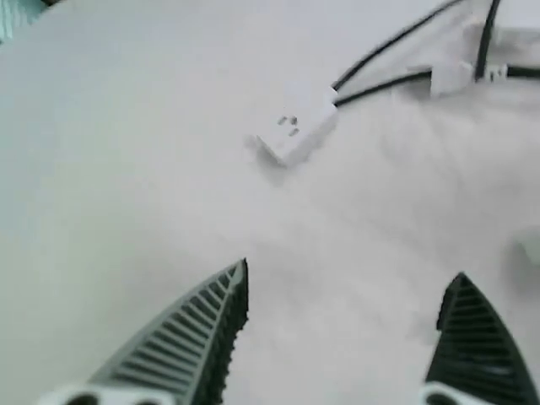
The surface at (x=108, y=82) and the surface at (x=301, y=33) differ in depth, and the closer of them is the surface at (x=301, y=33).
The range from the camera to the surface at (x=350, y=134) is 23.9 cm.
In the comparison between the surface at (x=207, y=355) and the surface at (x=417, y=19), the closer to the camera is the surface at (x=207, y=355).
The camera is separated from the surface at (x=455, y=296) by 10.5 cm.
